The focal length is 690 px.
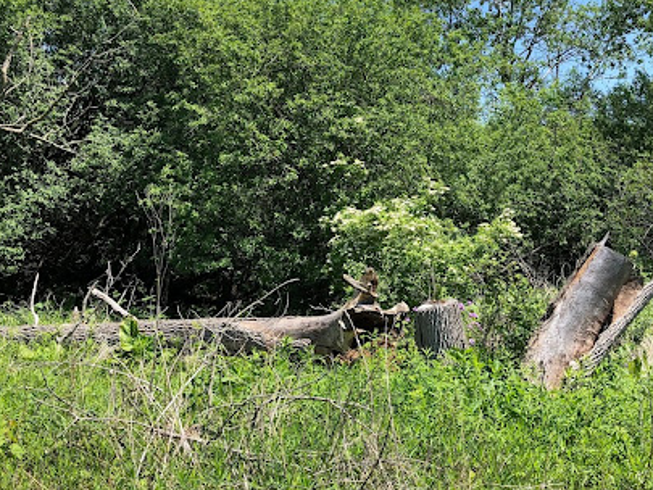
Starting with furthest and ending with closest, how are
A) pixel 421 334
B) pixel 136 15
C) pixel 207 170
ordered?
pixel 136 15 → pixel 207 170 → pixel 421 334

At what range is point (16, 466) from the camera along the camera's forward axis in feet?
11.9

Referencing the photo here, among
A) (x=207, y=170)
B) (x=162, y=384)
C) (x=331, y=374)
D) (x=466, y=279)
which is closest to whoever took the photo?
(x=162, y=384)

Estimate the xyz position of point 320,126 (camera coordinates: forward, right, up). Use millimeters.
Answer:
(11093, -100, 1928)

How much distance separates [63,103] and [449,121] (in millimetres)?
7193

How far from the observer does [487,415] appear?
4236 millimetres

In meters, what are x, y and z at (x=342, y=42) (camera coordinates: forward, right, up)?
(11.47, 0.28, 3.43)

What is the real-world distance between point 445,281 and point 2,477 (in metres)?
5.65

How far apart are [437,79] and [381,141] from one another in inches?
116

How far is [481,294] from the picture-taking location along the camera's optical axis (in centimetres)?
760

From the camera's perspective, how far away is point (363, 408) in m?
3.28

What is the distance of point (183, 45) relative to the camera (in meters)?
12.7

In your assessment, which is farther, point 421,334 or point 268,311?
point 268,311

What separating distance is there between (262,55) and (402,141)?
8.92 feet

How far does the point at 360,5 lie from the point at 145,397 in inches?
384

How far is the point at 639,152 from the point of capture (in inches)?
633

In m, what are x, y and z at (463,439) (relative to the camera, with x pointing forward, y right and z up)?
(3.72, 0.73, -1.03)

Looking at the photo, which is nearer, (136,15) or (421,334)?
(421,334)

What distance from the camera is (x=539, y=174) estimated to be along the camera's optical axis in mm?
13743

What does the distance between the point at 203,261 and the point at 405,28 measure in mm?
5625

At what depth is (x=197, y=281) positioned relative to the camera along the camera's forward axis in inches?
540

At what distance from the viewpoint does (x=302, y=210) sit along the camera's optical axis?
38.0 ft
